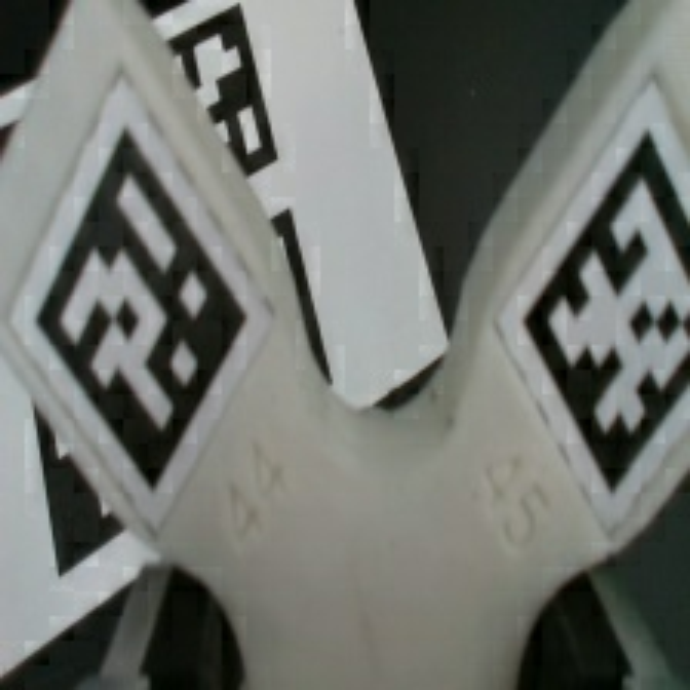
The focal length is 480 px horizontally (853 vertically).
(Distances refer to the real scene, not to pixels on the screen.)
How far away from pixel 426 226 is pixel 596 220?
0.158 metres

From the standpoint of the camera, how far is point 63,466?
18.3 cm

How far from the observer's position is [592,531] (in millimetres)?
63

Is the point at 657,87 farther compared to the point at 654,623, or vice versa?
the point at 654,623

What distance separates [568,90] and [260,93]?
14.3 cm

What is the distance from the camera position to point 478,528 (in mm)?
64

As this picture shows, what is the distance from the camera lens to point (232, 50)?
0.217 metres

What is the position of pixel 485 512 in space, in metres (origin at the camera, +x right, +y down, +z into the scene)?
(0.018, 0.013, 0.063)

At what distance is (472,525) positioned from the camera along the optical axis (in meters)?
0.064

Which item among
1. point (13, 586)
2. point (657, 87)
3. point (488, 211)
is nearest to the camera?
point (657, 87)

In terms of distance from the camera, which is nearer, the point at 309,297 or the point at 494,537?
the point at 494,537

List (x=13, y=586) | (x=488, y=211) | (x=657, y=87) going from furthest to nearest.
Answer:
(x=488, y=211) → (x=13, y=586) → (x=657, y=87)

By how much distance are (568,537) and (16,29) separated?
0.244m

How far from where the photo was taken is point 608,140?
2.07 inches

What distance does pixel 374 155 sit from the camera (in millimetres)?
215

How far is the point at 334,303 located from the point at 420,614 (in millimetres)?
140

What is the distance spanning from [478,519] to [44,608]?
0.173 meters

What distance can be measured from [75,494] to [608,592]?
18.0 cm

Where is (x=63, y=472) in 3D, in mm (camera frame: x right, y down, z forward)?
(-107, 28, 183)

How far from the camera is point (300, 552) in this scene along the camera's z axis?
0.213 ft

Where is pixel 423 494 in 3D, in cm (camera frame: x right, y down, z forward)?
(1.0, 1.1, 6.3)

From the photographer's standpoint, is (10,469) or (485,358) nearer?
(485,358)

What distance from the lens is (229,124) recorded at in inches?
8.33
